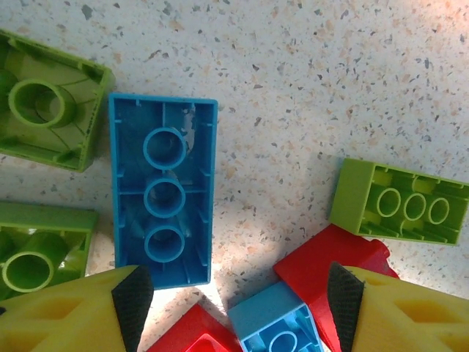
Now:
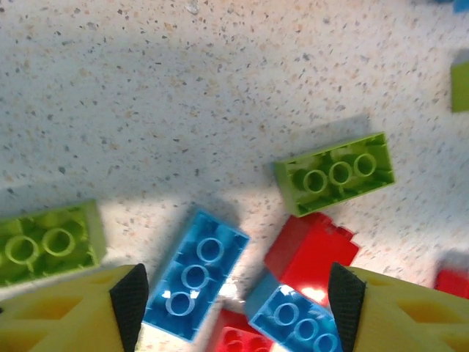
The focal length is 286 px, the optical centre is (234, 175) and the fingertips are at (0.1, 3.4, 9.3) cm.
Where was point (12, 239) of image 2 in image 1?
out of view
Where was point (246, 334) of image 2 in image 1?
[222, 349]
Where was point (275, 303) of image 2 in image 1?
[272, 331]
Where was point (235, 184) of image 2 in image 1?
[290, 161]
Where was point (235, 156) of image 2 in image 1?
[307, 128]
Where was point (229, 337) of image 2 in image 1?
[201, 347]
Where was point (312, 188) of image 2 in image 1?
[381, 208]
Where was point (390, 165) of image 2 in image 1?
[460, 224]
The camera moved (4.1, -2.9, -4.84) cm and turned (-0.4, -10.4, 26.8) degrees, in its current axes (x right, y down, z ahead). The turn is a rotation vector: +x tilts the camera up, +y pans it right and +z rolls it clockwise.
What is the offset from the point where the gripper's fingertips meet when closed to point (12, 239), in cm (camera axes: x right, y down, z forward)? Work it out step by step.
Same point in image 1: out of view, so can't triangulate
Estimated depth: about 13.1 cm
Right of the camera = (x - centre x) * depth / focal length = (12 - 234) * 13.1 / 286 = -10.2 cm
Down from the camera = (y - centre y) * depth / focal length = (239 - 175) * 13.1 / 286 = 2.9 cm
From the fingertips = (right, down, depth) - fingertips = (-10.2, 2.9, 13.1) - (0.1, 3.4, 9.3) = (-10.3, -0.5, 3.8) cm
Between the fingers? no
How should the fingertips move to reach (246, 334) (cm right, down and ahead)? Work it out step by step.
Same point in image 1: (222, 349)
Lens distortion: small
Without the rotation = (222, 349) rotated by (0.4, 10.4, -26.8) degrees = (355, 326)
Parallax in x = 355 - 246 = 109 px
Pixels from centre = 355 - 234 = 121 px
Depth = (focal length * move right - pixels from centre * move ahead) / parallax = (286 * 4.1 - 121 * (-4.84)) / 109 = (1172.6 - (-585.64)) / 109 = 1758.24 / 109 = 16.1 cm
Right of the camera = (x - centre x) * depth / focal length = (246 - 234) * 16.1 / 286 = 0.7 cm
Down from the camera = (y - centre y) * depth / focal length = (334 - 175) * 16.1 / 286 = 9.0 cm
From the fingertips = (right, down, depth) - fingertips = (0.7, 9.0, 16.1) - (0.1, 3.4, 9.3) = (0.6, 5.6, 6.8) cm
Between the fingers? no
